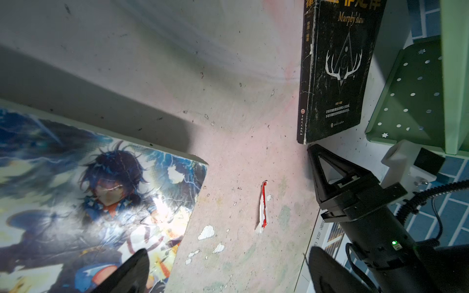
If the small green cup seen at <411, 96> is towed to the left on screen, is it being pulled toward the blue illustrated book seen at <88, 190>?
yes
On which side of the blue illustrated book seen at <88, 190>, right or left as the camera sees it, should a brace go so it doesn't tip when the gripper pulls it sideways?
right
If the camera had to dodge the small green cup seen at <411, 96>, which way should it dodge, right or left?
left
